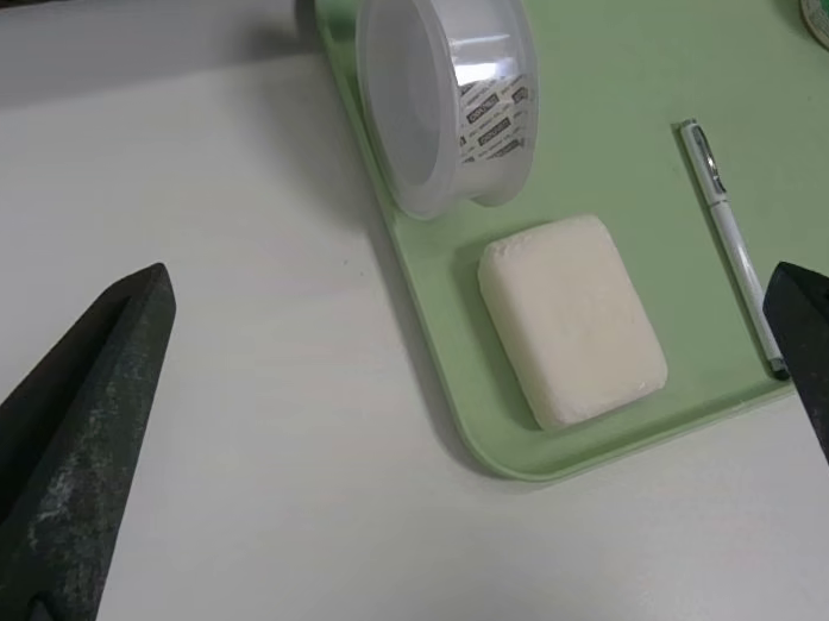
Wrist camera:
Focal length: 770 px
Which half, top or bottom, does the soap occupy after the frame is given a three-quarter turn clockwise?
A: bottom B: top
B: top
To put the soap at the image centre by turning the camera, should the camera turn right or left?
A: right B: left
A: right
